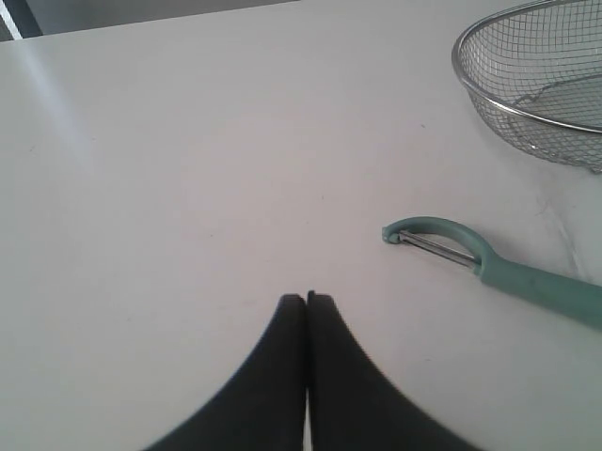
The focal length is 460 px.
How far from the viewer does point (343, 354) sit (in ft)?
0.285

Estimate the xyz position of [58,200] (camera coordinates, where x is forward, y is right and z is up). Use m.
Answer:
(0.384, -0.198, 0.004)

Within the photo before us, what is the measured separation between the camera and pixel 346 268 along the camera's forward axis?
0.296 meters

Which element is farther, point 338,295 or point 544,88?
point 544,88

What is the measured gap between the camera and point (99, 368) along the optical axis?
0.258 meters

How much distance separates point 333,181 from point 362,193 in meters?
0.027

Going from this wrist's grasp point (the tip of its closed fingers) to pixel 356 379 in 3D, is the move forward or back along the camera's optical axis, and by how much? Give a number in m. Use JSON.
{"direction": "back", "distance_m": 0.041}

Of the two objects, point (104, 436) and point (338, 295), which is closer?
point (104, 436)

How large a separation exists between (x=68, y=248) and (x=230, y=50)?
36.3 cm

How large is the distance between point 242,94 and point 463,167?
0.824 feet

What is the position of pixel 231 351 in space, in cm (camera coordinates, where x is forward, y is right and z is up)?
(25.7, -3.8, -8.1)

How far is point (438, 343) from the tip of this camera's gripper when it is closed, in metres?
0.155

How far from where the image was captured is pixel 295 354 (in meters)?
0.088

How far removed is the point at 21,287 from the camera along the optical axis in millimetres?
311

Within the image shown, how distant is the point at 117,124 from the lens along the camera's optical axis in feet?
1.558

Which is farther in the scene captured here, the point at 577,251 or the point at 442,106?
the point at 442,106

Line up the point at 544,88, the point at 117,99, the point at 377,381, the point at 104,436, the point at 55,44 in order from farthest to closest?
the point at 55,44, the point at 117,99, the point at 544,88, the point at 104,436, the point at 377,381

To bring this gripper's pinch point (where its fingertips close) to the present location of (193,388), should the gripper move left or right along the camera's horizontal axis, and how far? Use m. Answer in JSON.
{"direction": "left", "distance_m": 0.057}

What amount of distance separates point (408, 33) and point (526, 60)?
173 mm

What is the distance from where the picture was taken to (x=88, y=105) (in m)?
0.517

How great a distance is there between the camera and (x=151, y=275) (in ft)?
1.010

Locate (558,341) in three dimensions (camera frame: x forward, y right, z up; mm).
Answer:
(243, 134, -71)

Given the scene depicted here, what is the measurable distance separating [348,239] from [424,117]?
171mm

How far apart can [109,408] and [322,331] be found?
0.193 meters

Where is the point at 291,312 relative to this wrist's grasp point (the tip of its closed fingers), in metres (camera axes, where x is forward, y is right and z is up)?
(-0.014, -0.004, 0.007)

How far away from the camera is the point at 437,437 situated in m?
0.062

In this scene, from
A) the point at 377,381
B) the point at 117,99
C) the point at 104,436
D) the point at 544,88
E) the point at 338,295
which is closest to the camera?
the point at 377,381
